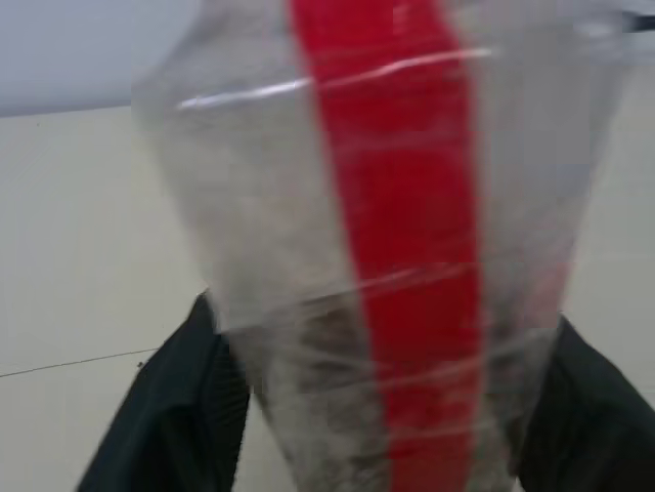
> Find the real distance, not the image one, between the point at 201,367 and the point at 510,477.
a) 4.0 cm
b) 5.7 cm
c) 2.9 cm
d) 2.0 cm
b)
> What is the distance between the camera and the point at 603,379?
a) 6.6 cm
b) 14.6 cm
a)
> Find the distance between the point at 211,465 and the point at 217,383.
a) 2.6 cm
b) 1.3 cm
b)
